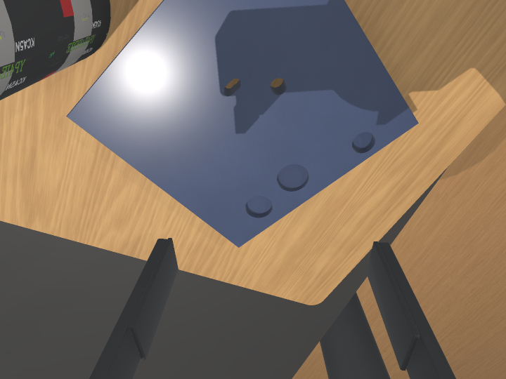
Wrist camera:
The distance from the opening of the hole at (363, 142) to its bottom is 0.6 cm.
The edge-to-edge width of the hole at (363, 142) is 1.6 cm.
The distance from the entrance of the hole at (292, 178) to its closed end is 0.4 cm.
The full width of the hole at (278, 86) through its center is 1.0 cm.
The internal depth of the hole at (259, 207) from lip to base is 0.5 cm.
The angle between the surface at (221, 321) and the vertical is 90°.
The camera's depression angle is 56°.
